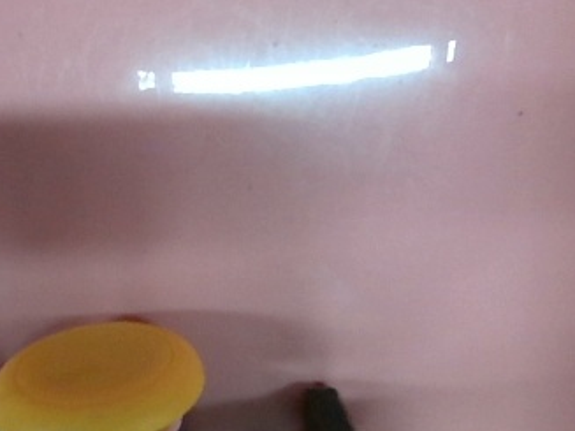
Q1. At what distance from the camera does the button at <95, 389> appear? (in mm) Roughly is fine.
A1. 124 mm.

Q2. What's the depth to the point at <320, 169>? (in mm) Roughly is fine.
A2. 152 mm.

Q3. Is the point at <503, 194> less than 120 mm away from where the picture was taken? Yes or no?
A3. No.

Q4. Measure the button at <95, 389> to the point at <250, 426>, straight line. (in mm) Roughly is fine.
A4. 49 mm.

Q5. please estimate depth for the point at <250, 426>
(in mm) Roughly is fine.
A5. 162 mm.

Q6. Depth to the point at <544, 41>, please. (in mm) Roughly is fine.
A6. 154 mm.

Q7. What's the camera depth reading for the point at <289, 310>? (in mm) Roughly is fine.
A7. 158 mm.

